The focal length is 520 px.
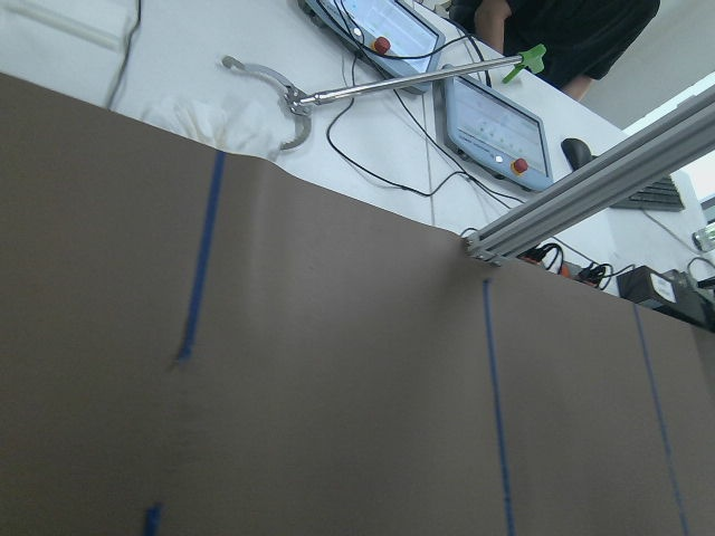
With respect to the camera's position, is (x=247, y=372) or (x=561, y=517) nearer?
(x=247, y=372)

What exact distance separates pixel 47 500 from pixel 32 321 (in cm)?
13.3

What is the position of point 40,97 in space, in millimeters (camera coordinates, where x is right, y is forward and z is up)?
(-292, 476, 160)

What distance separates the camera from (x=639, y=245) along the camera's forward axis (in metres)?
1.298

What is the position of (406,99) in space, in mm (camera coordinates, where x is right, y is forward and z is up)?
(91, 987, 325)

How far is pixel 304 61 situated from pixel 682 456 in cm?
90.6

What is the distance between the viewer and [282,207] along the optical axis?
1.910 feet

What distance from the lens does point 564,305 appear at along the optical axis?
32.58 inches

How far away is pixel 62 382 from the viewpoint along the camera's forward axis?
39.7 centimetres

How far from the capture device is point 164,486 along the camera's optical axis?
0.410 meters

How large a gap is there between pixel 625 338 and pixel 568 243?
272 mm

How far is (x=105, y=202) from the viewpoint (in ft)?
1.547

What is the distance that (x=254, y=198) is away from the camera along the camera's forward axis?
56.5 centimetres

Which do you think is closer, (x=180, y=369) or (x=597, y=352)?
(x=180, y=369)

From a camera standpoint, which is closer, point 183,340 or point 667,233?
point 183,340

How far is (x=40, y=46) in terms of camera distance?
605 millimetres

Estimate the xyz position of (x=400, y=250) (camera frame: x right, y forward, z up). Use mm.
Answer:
(54, 663, 26)

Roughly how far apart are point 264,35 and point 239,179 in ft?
1.280

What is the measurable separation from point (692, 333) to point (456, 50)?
0.776 metres

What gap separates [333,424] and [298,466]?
0.054 metres

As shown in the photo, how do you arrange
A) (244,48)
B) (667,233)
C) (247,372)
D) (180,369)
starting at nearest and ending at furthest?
(180,369)
(247,372)
(244,48)
(667,233)

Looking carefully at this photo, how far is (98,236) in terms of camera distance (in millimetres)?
457

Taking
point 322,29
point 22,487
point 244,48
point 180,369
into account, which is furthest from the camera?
point 322,29
